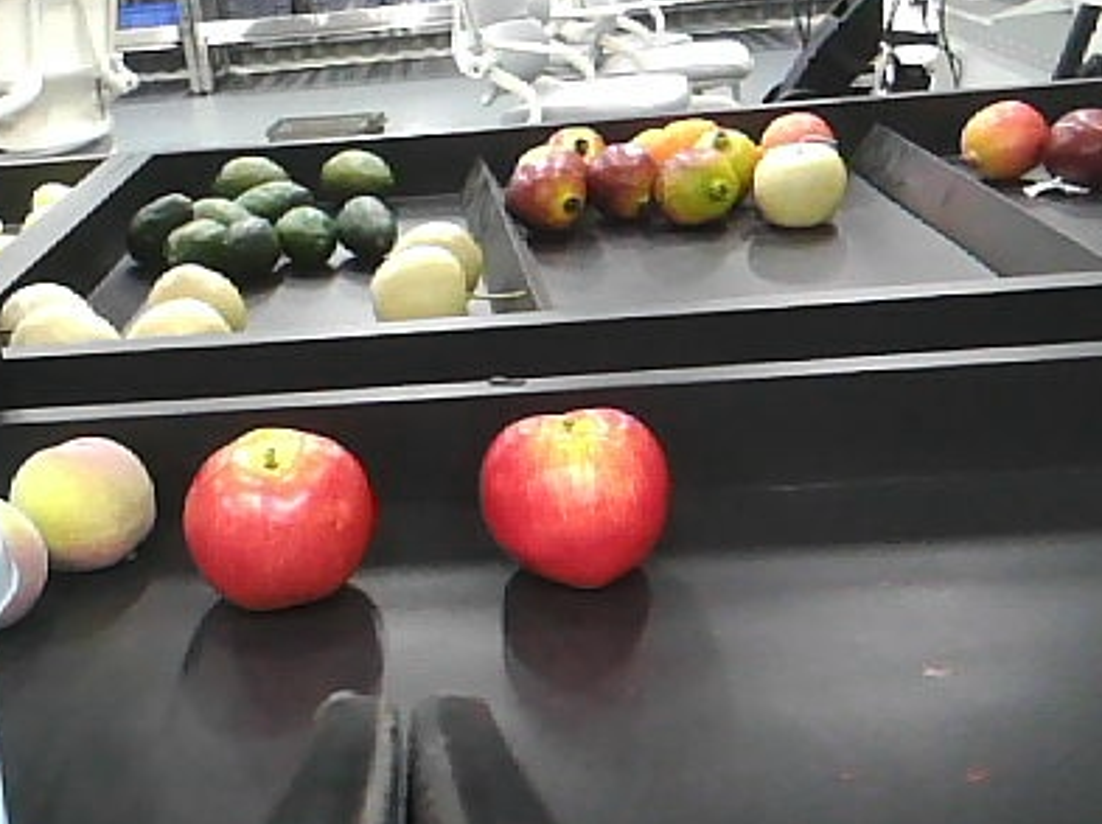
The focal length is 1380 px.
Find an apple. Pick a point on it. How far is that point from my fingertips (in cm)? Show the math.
Where the fingertips would meet: pixel (400, 799), depth ≈ 12.0 cm
Apple: pixel (579, 483), depth ≈ 69.2 cm
Forward = object depth − fingertip depth = 69.2 − 12.0 = 57.2 cm
Right of the fingertips ≈ 9.0 cm
Down from the fingertips ≈ -1.5 cm
Distance = √(forward² + right² + down²) = √(57.2² + 9.0² + (-1.5)²) = 57.9 cm
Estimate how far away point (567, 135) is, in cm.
150.2
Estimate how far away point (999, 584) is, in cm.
69.6
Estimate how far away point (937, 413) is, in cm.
80.3
